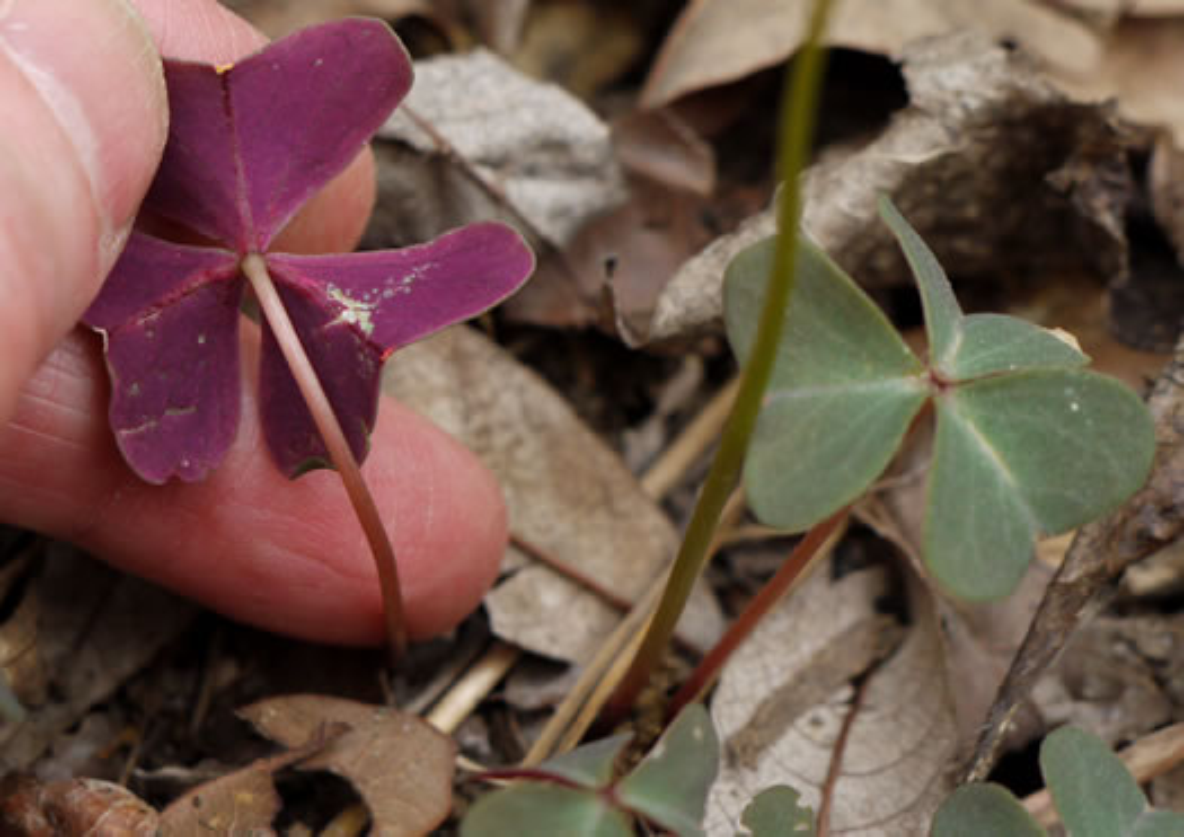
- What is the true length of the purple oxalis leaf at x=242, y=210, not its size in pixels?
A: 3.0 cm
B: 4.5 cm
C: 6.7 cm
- A
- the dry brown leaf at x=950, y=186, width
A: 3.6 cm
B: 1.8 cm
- B
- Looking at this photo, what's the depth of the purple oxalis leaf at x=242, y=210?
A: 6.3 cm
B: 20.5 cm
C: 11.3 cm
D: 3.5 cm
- C
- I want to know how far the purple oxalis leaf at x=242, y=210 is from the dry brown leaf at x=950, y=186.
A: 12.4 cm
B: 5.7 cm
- B
